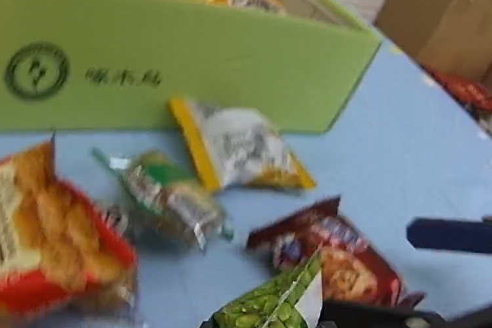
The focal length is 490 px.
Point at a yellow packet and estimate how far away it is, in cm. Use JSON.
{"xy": [235, 148], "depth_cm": 27.6}
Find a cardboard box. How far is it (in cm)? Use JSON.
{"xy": [446, 12], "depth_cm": 85.4}
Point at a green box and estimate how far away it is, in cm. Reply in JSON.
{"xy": [33, 56], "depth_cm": 22.2}
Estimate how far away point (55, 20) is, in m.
0.214
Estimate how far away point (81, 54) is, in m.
0.237
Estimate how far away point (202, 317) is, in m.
0.222
